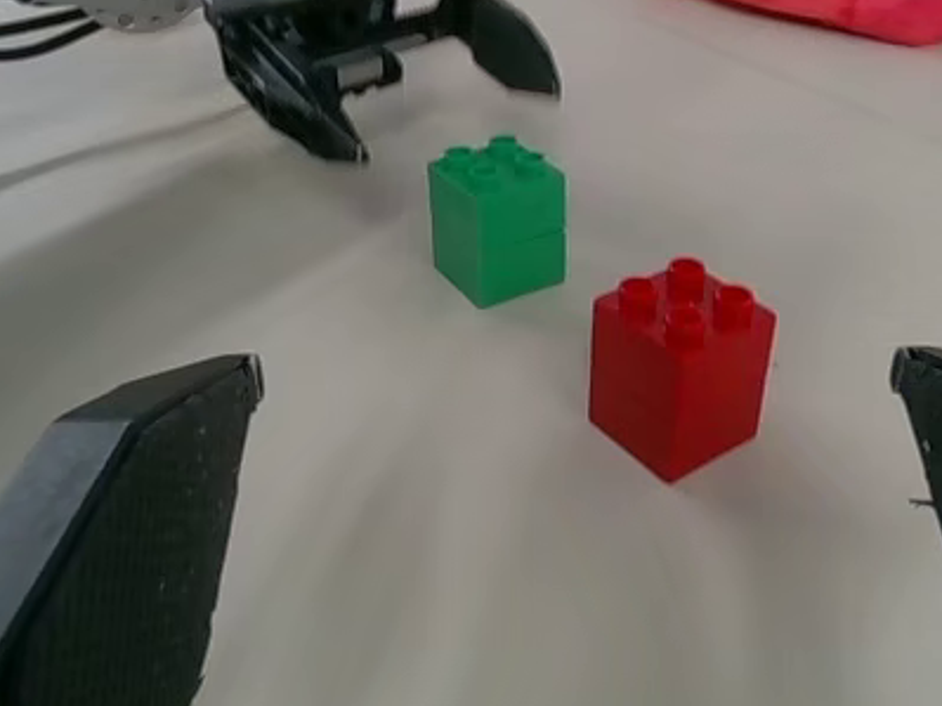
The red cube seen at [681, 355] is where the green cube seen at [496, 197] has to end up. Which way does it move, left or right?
right
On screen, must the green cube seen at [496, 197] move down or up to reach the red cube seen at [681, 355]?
down
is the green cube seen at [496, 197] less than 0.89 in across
no
